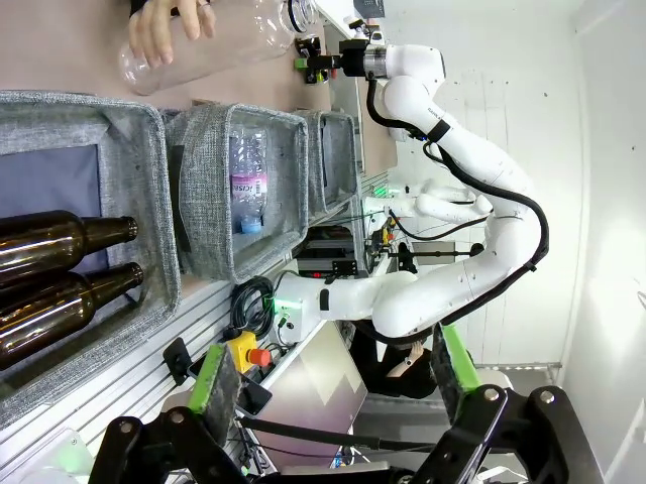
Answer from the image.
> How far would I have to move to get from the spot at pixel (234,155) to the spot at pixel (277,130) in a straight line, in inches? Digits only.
5.2
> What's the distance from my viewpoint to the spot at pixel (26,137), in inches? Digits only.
9.3
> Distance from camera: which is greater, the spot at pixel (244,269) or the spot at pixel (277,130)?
spot at pixel (277,130)
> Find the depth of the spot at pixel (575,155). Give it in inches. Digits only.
108.0
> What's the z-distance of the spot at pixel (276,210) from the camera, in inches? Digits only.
26.7
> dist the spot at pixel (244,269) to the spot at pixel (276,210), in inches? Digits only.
8.7
